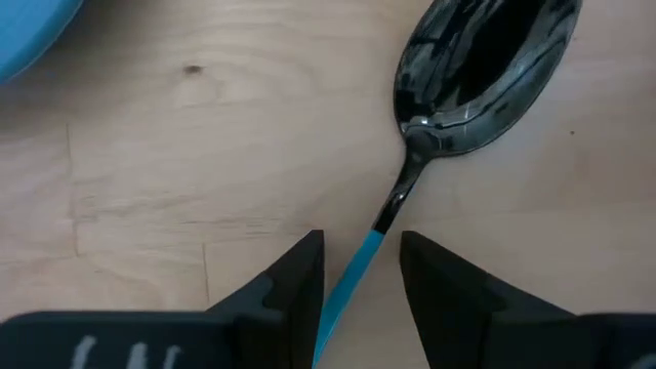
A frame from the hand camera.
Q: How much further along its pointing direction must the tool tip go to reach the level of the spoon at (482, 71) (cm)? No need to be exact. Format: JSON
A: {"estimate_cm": 1}
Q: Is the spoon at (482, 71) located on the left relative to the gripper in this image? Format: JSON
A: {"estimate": false}
